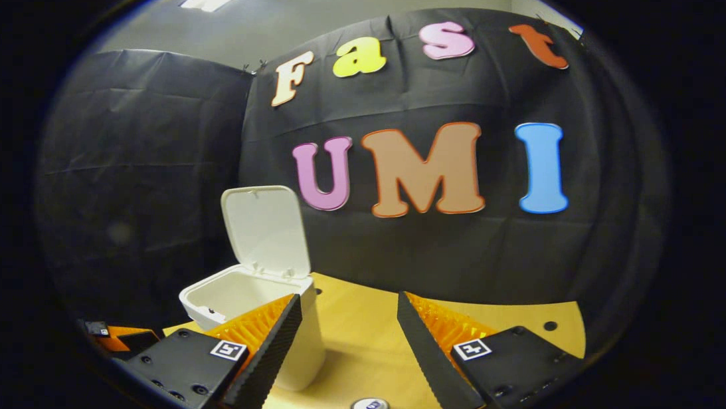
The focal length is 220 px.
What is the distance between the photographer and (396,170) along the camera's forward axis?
71.7 centimetres

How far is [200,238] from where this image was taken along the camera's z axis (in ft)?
3.17

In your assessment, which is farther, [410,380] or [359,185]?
[359,185]

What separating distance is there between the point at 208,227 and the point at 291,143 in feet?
2.36

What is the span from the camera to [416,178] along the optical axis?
0.69 m

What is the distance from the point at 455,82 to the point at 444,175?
0.37 metres

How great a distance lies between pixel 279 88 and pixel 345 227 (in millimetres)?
916

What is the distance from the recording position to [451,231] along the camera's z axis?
655 mm

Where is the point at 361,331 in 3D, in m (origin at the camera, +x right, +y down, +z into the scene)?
(0.002, 0.423, 0.545)

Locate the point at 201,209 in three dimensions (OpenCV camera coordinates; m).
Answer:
(-0.906, 0.009, 0.988)

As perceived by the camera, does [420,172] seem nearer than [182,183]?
Yes

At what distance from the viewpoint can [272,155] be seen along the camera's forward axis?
1028mm

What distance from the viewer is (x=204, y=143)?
98.4 cm

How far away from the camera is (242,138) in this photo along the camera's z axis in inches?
47.09

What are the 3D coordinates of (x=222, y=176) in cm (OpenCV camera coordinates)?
(-83.2, -20.9, 110.7)

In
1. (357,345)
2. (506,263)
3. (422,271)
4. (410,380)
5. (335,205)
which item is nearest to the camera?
(410,380)

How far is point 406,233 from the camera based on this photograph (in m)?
0.73

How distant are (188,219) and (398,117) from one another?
1183 millimetres

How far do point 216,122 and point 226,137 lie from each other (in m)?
0.14

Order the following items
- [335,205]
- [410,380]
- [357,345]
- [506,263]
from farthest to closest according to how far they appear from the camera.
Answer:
[335,205] > [506,263] > [357,345] > [410,380]

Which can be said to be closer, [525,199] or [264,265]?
[264,265]

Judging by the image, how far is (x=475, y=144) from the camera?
1.923 feet

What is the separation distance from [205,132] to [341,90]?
85.3 centimetres
